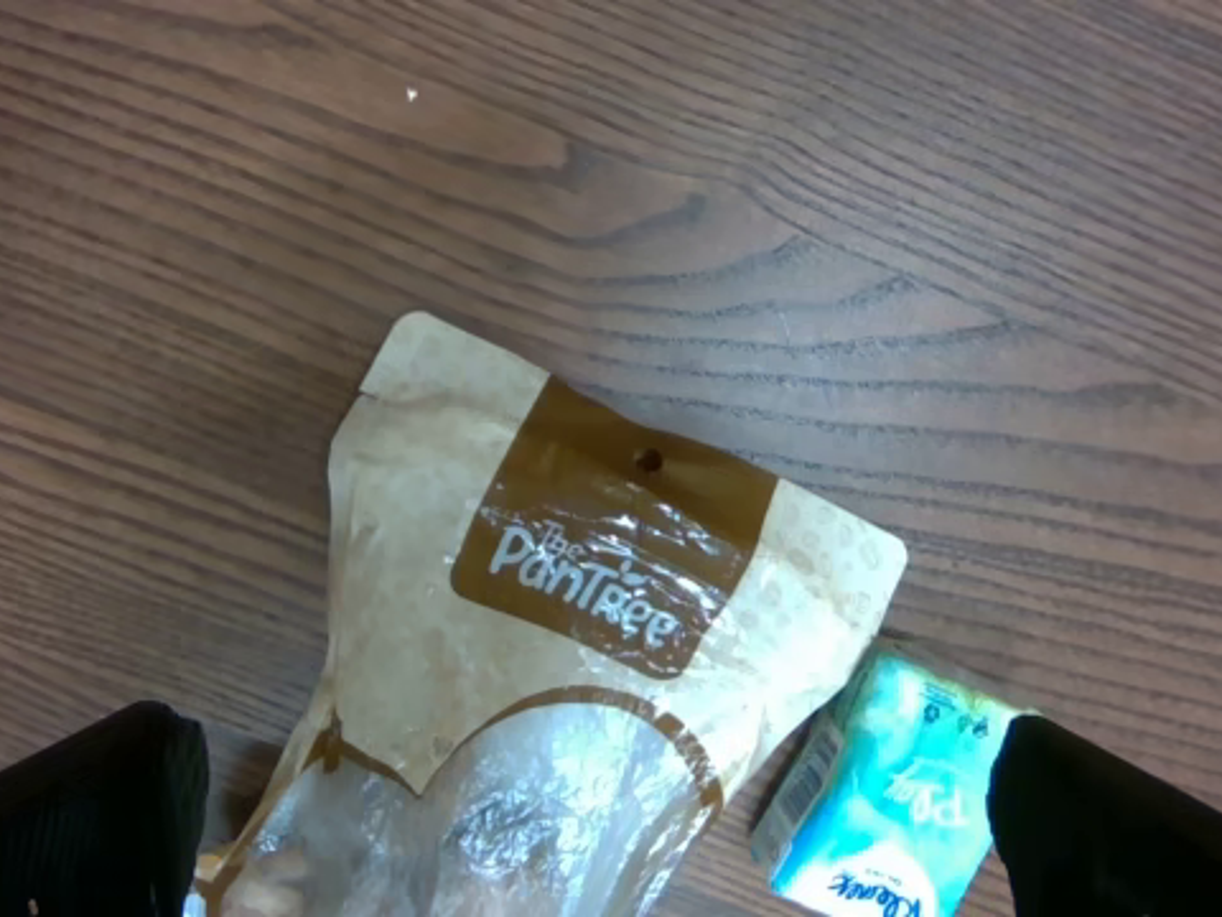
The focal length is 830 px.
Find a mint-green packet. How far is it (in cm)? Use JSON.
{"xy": [874, 826], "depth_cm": 22.2}
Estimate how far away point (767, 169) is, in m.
0.23
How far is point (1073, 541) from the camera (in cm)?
24.1
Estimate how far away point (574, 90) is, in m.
0.22
